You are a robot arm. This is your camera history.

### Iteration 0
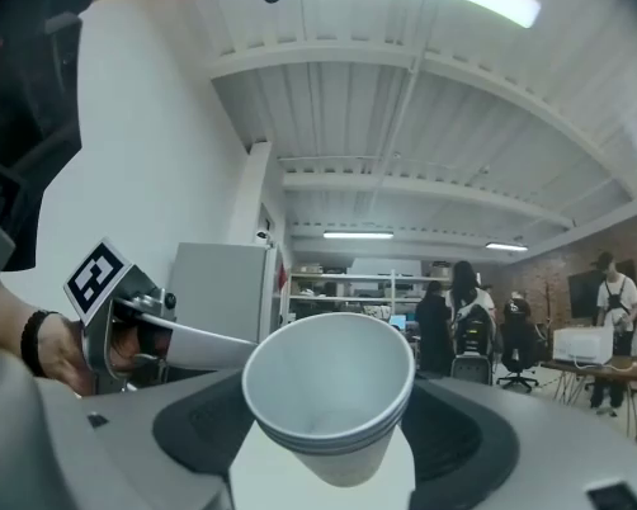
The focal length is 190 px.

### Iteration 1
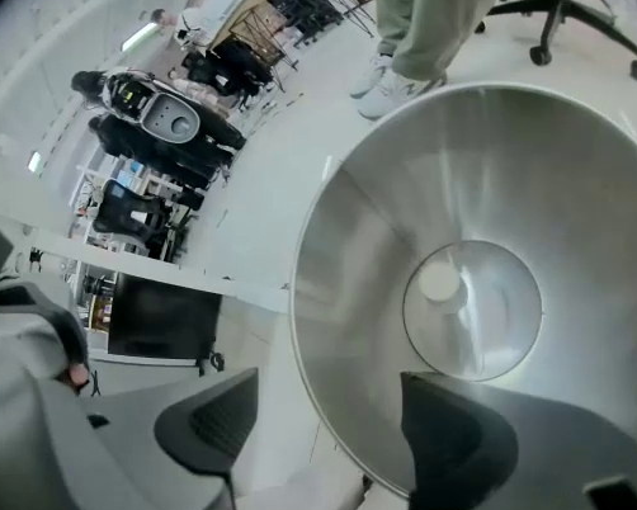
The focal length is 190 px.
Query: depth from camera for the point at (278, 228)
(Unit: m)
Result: 0.73 metres
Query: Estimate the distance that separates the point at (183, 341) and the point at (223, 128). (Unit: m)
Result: 1.70 metres
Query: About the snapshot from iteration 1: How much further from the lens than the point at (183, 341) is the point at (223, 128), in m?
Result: 0.64 metres
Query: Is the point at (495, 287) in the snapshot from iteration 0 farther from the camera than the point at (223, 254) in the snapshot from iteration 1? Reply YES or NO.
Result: YES
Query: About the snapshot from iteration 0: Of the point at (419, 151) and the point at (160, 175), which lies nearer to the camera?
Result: the point at (160, 175)
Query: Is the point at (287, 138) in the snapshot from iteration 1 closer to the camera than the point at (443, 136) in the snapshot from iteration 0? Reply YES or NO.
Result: YES
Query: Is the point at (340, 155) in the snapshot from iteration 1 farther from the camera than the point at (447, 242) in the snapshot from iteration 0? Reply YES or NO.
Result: NO
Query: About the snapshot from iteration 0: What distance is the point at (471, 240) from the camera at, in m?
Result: 3.58 metres
